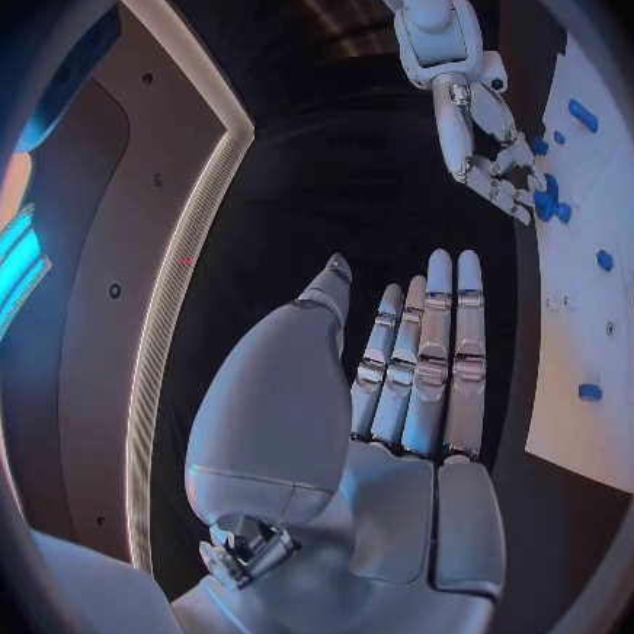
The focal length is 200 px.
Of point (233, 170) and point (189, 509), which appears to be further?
point (233, 170)

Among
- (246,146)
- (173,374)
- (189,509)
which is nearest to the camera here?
(189,509)

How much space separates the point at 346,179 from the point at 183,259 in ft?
3.516

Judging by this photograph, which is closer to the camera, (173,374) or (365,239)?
(365,239)

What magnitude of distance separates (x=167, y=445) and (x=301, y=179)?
1.447m

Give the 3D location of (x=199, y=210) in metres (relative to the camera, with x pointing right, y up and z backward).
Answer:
(-0.810, 0.589, -1.145)

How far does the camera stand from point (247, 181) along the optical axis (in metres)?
1.142

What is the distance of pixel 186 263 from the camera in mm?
1118

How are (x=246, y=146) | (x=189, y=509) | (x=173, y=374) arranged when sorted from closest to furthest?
(x=189, y=509) < (x=173, y=374) < (x=246, y=146)

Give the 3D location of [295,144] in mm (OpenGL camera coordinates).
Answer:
(-143, 866, -1052)

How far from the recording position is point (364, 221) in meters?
0.733

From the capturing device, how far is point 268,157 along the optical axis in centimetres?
113.0

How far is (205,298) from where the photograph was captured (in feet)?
3.283

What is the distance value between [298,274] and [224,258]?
0.514 m

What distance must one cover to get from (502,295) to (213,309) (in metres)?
1.235

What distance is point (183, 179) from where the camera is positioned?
1054 mm

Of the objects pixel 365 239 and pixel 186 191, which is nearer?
pixel 365 239

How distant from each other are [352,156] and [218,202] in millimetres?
952

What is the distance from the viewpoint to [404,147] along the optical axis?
747 millimetres

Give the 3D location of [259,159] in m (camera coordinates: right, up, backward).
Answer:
(-0.408, 0.876, -1.170)

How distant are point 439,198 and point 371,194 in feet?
0.939

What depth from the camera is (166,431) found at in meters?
0.920

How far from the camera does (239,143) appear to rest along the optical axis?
4.126ft
